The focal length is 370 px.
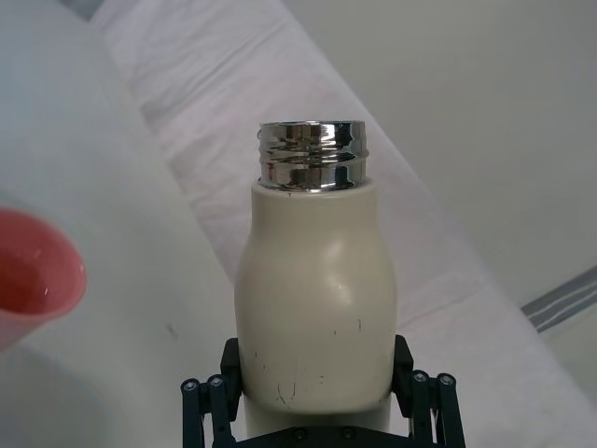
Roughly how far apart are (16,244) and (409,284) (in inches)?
17.59

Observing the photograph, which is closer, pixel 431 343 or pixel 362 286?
pixel 362 286

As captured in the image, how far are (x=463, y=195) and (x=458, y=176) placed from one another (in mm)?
40

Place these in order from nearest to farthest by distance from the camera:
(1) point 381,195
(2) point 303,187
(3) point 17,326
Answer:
(2) point 303,187, (3) point 17,326, (1) point 381,195

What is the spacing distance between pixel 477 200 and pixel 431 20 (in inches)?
16.41

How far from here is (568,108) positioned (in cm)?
69.9

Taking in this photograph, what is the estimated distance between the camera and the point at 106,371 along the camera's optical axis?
28.4 cm

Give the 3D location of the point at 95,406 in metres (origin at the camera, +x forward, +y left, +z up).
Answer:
(0.260, 0.147, -0.126)

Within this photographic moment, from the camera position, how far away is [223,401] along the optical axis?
141 millimetres

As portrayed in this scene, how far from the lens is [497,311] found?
0.48m

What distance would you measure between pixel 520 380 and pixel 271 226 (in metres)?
0.48

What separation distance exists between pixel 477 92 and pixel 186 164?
60.6 cm

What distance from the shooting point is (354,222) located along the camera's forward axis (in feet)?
0.42

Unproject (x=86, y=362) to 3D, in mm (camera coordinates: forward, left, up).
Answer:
(274, 162, -100)

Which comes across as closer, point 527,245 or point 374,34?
point 527,245

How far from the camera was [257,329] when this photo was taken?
0.443 ft

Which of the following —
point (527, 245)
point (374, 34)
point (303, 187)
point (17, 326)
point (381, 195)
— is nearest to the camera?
point (303, 187)

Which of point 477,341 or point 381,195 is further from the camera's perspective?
point 381,195

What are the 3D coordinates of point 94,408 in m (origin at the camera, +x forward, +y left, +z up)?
(0.259, 0.147, -0.127)

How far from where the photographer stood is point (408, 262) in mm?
522

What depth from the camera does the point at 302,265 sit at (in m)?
0.12

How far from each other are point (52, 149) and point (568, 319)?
2.683ft

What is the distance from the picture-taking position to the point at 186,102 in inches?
26.98
